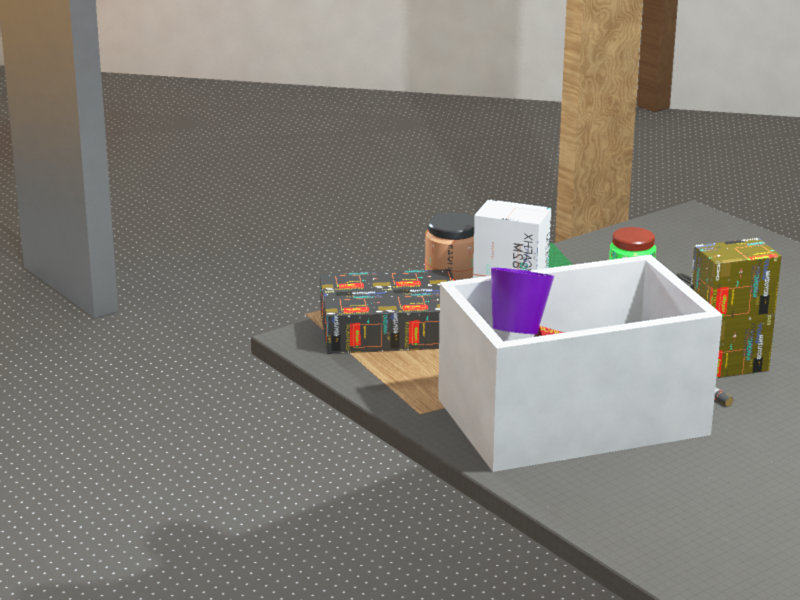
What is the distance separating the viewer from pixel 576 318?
223.0 centimetres

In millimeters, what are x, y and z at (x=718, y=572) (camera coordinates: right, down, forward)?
(355, 303, 1858)

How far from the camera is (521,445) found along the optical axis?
2052 mm

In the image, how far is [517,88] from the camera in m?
5.725

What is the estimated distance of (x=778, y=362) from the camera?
7.649 ft

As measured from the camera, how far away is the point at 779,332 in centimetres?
241.9

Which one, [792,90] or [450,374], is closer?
[450,374]

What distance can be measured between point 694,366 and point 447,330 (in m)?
0.317

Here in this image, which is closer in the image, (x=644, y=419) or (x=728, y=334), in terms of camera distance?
(x=644, y=419)

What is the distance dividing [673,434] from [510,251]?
400mm

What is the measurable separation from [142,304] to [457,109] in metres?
1.789

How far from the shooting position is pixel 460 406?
2.142 meters

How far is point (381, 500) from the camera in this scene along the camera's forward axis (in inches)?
131.80

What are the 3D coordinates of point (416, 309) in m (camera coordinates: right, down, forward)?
(0.023, 0.013, 2.342)

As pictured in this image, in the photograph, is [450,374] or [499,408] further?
[450,374]

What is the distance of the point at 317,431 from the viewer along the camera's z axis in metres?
3.604

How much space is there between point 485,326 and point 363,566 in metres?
1.204
